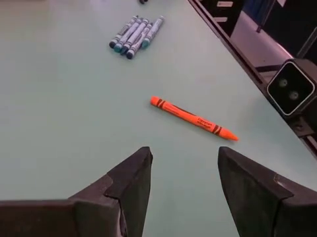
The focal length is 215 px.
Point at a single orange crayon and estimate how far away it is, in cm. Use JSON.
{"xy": [193, 119], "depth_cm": 20.7}
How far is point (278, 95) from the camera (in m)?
0.24
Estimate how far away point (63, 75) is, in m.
0.23
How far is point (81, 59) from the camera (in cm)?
25.4
